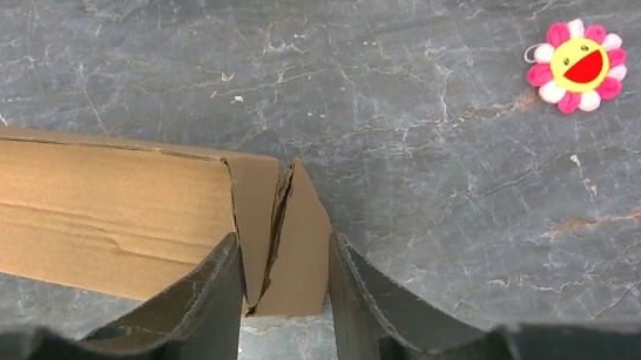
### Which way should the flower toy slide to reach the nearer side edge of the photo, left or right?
right

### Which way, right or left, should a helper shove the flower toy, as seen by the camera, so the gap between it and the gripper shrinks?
left

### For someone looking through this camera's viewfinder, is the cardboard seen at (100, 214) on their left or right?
left

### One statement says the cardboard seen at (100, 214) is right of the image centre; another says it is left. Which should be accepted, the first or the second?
the second

